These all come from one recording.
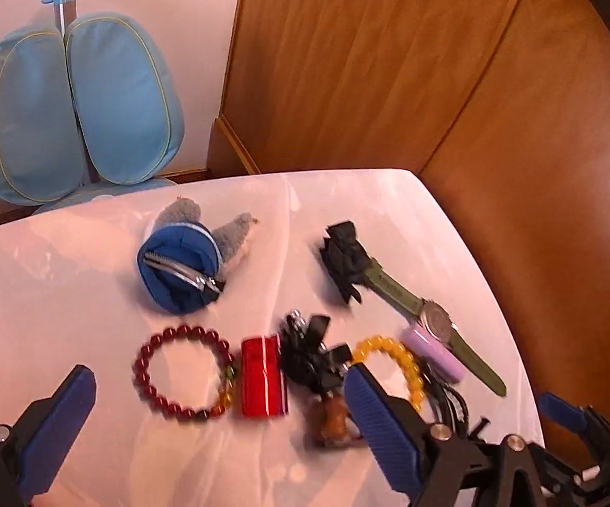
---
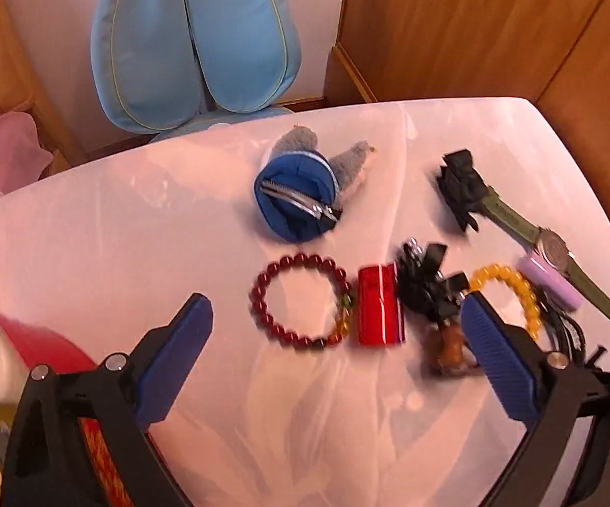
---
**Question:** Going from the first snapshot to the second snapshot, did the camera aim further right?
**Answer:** no

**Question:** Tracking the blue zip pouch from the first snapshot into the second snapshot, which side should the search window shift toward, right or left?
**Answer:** right

